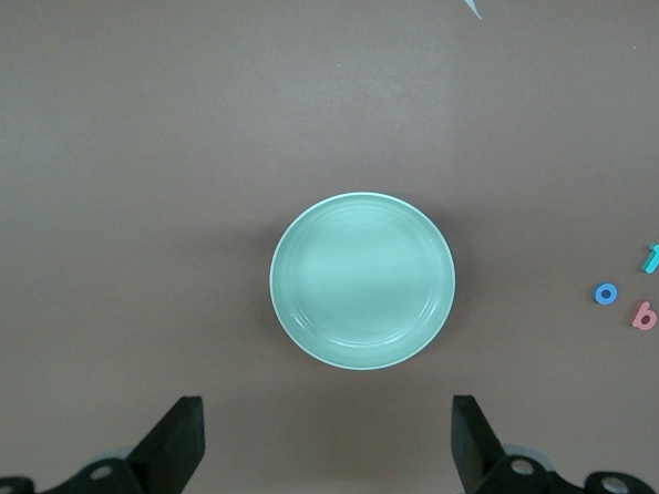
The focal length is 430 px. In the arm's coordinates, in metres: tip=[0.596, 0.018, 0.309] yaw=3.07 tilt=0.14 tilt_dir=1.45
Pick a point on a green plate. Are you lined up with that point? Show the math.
Green plate: at (363, 278)
Spot straight below the gripper: (347, 235)
Gap right in the picture ≈ 0.018 m
Gap up in the picture ≈ -0.049 m
Picture right, in the arm's axes = (cos(yaw), sin(yaw)) = (cos(3.07), sin(3.07)) = (-0.997, 0.072)
Picture up, in the arm's axes = (-sin(yaw), cos(yaw)) = (-0.072, -0.997)
Move = gap right × picture right + gap up × picture up = 0.018 × (-0.997, 0.072) + (-0.049) × (-0.072, -0.997) = (-0.014, 0.050) m
Goal = tip + move = (0.596, 0.018) + (-0.014, 0.050) = (0.582, 0.068) m
Distance to move = √((-0.014)² + 0.050²) = 0.052 m
Lined up (within 0.02 m)? 0.052 ≥ 0.02, so no
